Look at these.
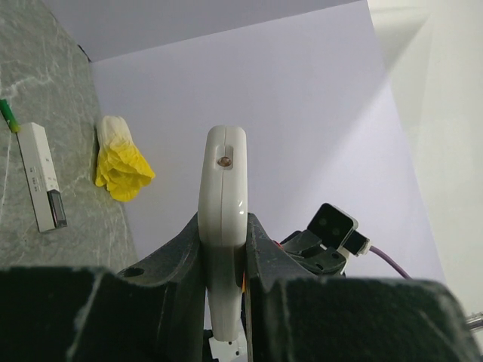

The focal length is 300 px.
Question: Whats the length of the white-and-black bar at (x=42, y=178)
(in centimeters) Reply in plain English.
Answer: It's 15.0 centimetres long.

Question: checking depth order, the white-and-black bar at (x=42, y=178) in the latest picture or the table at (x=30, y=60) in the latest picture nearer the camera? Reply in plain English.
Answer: The white-and-black bar.

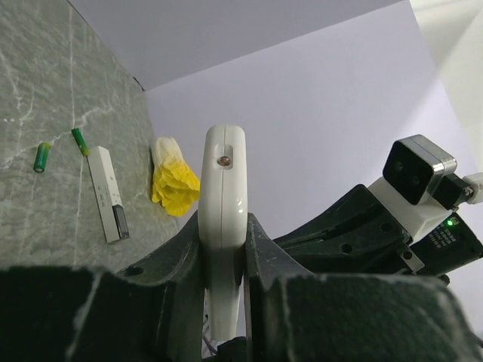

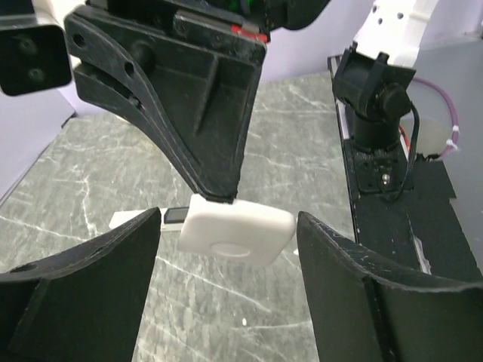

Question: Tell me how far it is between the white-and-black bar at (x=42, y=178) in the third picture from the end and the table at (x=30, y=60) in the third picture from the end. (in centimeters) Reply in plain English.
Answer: 24.5 centimetres

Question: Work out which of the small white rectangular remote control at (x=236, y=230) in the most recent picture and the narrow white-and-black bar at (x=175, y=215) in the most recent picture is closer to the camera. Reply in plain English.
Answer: The small white rectangular remote control, it seems.

